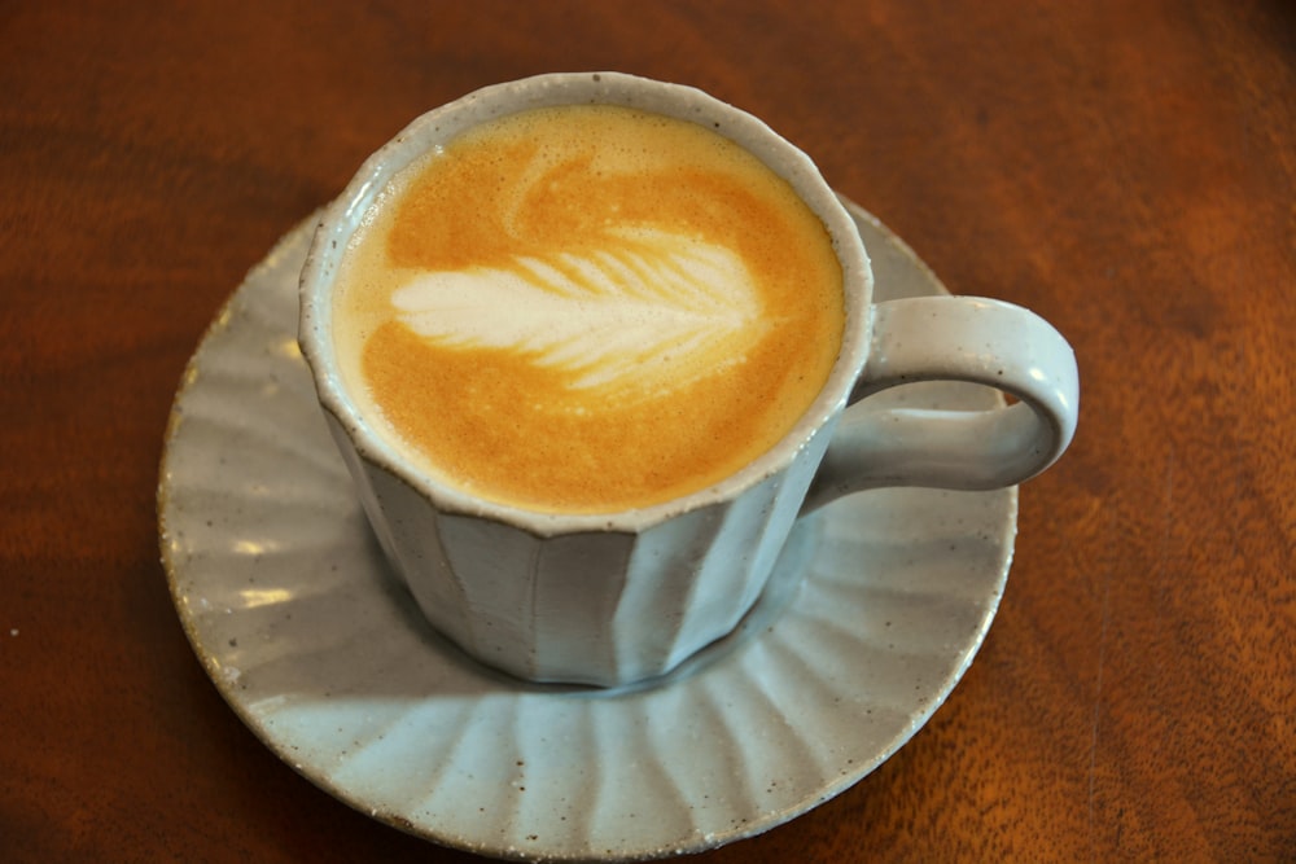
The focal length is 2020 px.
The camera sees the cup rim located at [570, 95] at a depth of 0.326 meters.
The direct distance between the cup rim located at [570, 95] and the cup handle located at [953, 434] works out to 0.082 meters.
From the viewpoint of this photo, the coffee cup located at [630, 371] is 0.305 meters away.
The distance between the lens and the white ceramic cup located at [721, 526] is 0.290 meters.
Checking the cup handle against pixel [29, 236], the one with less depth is the cup handle.
